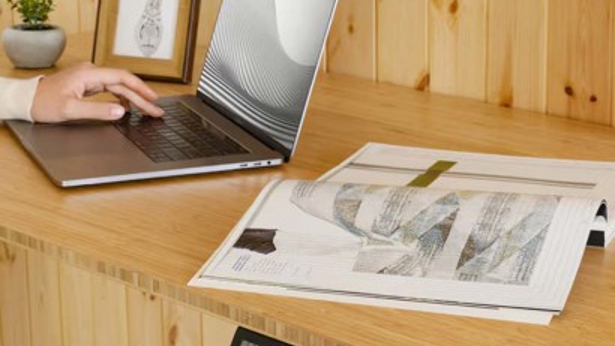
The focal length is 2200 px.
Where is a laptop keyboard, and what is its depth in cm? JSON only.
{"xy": [177, 135], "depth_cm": 247.4}
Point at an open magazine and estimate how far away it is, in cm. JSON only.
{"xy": [425, 234], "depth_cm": 206.5}
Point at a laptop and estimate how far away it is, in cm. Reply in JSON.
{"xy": [230, 74], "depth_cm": 259.5}
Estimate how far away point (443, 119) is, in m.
2.567
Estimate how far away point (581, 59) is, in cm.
255.2
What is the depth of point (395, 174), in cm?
226.7
